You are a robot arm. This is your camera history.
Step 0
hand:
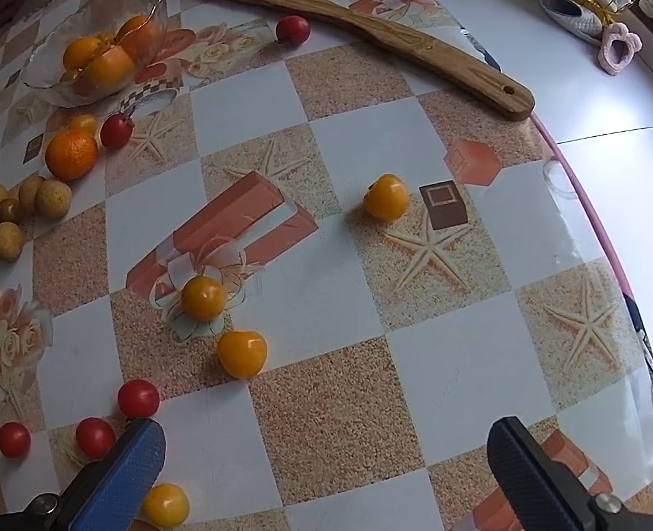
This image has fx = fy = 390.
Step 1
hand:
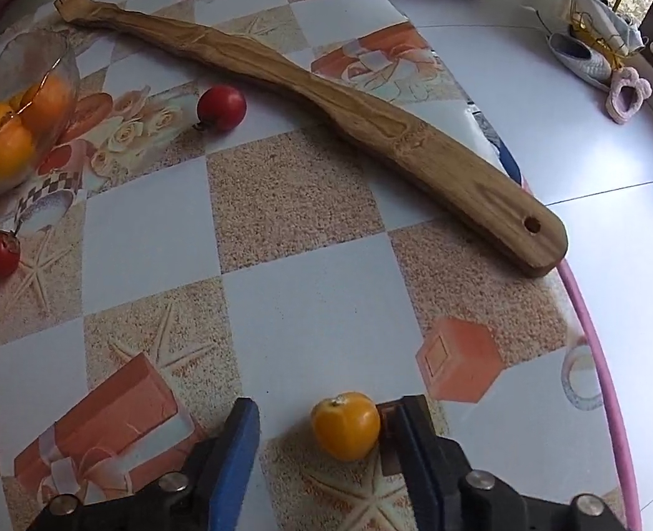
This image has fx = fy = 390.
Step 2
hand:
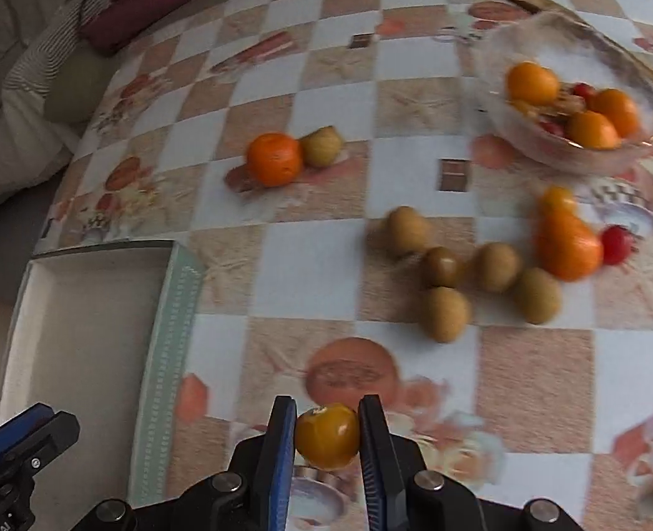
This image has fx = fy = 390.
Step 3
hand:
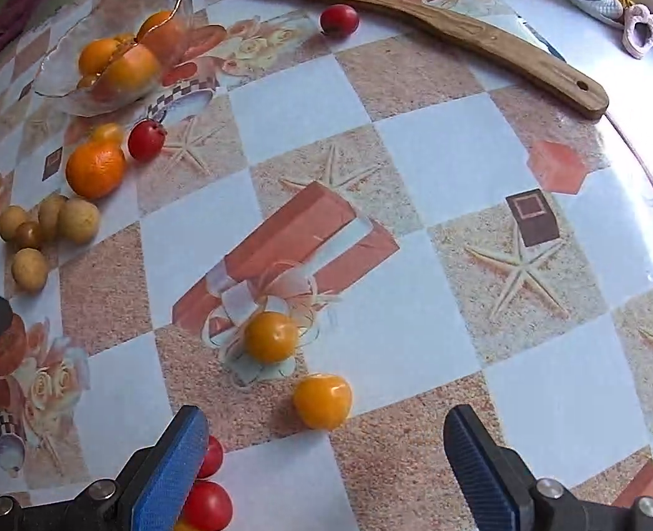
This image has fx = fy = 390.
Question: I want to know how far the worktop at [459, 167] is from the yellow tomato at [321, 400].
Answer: 4.7 in or so.

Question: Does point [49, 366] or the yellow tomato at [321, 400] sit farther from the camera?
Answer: I'd go with point [49, 366].

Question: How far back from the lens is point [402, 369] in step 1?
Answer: I'd estimate 4.9 in.

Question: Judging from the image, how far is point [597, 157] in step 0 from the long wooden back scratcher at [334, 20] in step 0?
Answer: About 36.1 in, straight-line.

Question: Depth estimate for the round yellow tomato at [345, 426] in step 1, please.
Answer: Looks like 4.1 in.

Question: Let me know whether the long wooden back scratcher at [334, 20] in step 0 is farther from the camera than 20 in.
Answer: nope

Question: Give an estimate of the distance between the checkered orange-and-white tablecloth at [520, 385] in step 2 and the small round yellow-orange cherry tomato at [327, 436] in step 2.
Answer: Looks like 4.5 in.

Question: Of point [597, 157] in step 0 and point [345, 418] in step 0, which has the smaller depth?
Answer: Point [345, 418] in step 0 is nearer.

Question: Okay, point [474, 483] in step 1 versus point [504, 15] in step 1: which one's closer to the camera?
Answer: Pretty sure it's point [474, 483] in step 1.

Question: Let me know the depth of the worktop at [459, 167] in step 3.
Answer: I'd say 6.6 in.

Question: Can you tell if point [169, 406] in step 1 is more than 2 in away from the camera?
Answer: yep

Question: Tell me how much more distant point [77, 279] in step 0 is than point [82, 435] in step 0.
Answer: I'd say 1.8 in.

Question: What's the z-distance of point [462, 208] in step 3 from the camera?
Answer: 6.3 in.

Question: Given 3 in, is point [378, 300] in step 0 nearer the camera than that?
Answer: nope

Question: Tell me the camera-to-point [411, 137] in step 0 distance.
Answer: Maybe 7.9 in.

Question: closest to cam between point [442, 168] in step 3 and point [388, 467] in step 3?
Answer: I'd say point [388, 467] in step 3.

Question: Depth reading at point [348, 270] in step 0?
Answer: I'd say 7.0 in.

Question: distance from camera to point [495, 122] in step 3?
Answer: Roughly 6.7 in from the viewpoint.

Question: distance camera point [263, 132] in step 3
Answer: Looks like 7.6 in.

